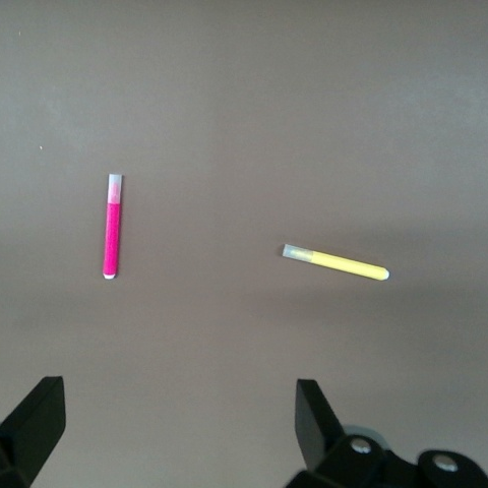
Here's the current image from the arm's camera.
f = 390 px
For an observer opposite the camera and looking at it, does the magenta-pink pen @ (112,233) appear to the left of the yellow pen @ (338,263)? no
Would pushing the magenta-pink pen @ (112,233) to the right, as seen from the camera, move it toward the yellow pen @ (338,263)? yes
